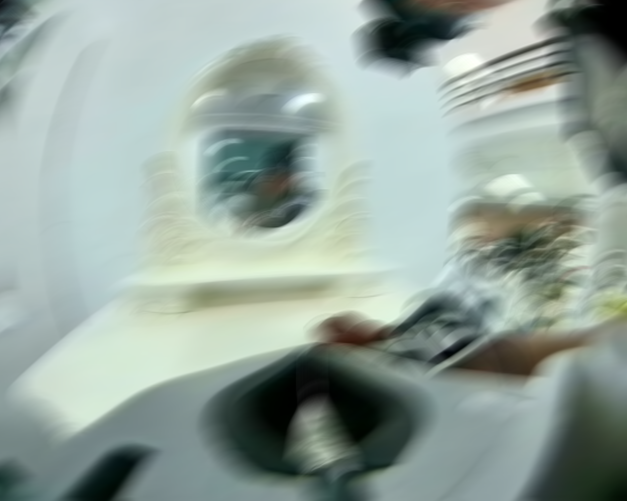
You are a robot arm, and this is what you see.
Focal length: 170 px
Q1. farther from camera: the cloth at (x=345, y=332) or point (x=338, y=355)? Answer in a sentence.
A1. Between the cloth at (x=345, y=332) and point (x=338, y=355), the one lying at greater depth is the cloth at (x=345, y=332).

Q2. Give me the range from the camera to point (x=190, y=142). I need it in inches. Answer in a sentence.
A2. Point (x=190, y=142) appears at a camera distance of 14.8 in.

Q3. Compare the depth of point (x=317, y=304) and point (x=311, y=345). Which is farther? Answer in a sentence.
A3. Of point (x=317, y=304) and point (x=311, y=345), the camera is farther from point (x=317, y=304).

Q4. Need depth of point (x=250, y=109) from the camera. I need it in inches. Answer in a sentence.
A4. The picture puts point (x=250, y=109) at a depth of 17.5 in.

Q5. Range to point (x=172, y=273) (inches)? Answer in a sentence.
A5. Point (x=172, y=273) has a depth from the camera of 15.0 in.

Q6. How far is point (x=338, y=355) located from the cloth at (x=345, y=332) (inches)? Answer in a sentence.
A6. The direct distance between point (x=338, y=355) and the cloth at (x=345, y=332) works out to 7.8 in.

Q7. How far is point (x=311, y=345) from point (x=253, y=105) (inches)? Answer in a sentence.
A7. The actual distance between point (x=311, y=345) and point (x=253, y=105) is close to 26.4 in.

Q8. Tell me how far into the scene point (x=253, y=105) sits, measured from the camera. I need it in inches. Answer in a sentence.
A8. Relative to the camera, point (x=253, y=105) sits at a depth of 17.5 in.

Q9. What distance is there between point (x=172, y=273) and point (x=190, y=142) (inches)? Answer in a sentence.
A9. Between point (x=172, y=273) and point (x=190, y=142), the distance is 14.0 in.

